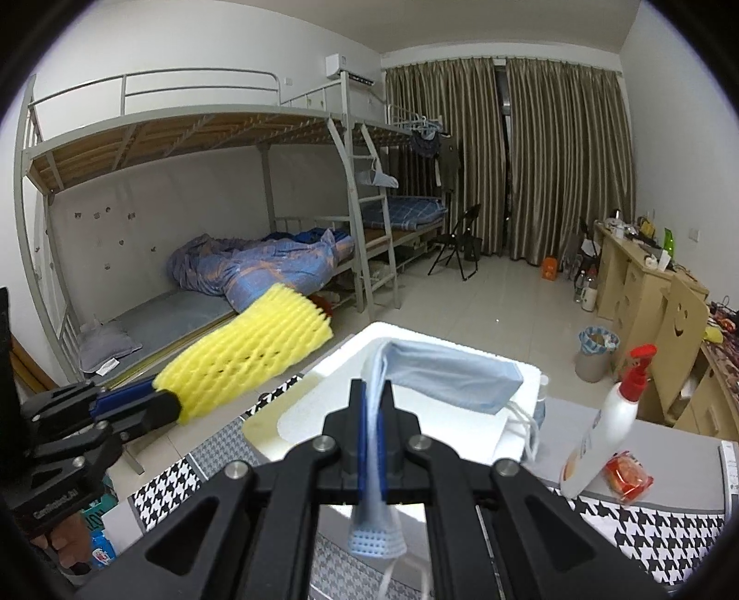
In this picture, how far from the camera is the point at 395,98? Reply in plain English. Measured from the camera, the point at 395,98 is 10.4 ft away.
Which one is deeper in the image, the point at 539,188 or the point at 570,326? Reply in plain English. Between the point at 570,326 and the point at 539,188, the greater distance from the camera belongs to the point at 539,188.
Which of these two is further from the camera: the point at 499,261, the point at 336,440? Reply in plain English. Out of the point at 499,261 and the point at 336,440, the one further from the camera is the point at 499,261.
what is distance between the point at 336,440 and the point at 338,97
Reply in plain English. The straight-line distance between the point at 336,440 and the point at 338,97 is 11.9 ft.
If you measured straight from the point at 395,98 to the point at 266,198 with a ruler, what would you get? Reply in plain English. Going straight from the point at 395,98 to the point at 266,198 covers 8.4 ft.
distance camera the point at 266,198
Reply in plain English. The point at 266,198 appears at a camera distance of 7.7 ft.
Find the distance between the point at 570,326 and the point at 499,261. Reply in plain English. The distance of the point at 570,326 from the point at 499,261 is about 5.2 ft.
